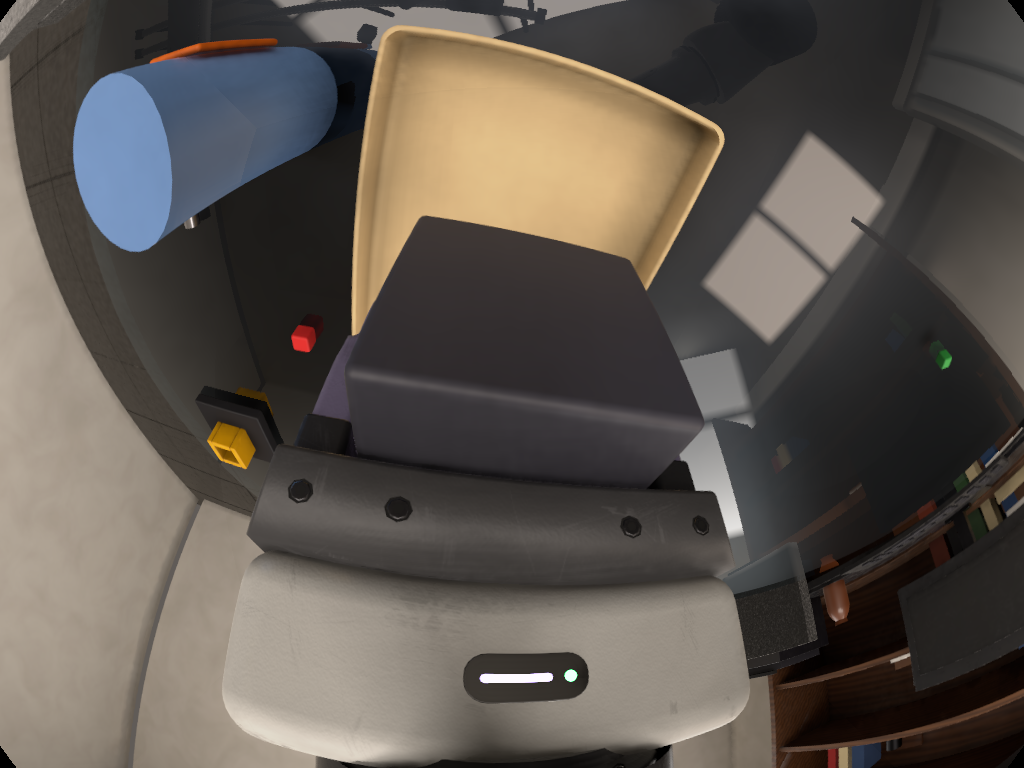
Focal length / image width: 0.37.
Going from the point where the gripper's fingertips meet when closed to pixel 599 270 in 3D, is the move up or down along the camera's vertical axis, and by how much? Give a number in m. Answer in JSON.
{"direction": "up", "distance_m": 0.019}

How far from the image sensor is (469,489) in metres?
0.07

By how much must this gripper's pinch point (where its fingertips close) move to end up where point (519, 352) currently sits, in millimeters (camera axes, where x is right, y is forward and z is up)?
(6, -69, -5)

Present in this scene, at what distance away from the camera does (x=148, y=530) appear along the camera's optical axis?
202.3 cm

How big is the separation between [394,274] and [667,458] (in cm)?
6.4

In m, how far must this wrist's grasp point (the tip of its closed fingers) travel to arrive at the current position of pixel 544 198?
0.10

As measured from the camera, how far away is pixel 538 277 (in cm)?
8.1

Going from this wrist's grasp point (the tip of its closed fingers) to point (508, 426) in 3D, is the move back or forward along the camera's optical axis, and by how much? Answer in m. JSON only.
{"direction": "back", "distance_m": 0.071}

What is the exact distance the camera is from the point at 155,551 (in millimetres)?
2082

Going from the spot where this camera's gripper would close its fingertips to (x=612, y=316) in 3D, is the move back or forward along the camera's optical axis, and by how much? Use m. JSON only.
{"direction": "back", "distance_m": 0.054}

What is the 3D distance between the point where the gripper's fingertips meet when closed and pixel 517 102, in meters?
0.12

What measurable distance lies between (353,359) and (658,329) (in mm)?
62

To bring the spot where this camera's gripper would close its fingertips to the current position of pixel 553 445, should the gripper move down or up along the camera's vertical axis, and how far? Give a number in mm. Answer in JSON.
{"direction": "down", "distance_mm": 20}

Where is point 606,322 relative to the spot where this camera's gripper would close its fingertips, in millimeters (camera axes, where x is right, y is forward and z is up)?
(24, -56, 3)

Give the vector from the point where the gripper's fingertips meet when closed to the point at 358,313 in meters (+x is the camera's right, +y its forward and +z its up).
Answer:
(-0.085, 0.075, 0.032)

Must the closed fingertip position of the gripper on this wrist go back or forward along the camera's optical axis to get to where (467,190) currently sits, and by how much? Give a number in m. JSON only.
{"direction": "forward", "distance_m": 0.040}

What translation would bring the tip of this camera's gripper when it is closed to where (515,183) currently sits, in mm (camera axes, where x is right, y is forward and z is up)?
(6, 36, 88)

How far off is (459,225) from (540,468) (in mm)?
64

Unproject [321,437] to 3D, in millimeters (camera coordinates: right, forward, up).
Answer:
(-39, 70, -11)

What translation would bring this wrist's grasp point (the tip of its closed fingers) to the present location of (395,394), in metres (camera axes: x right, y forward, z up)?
(-0.013, -0.077, -0.011)
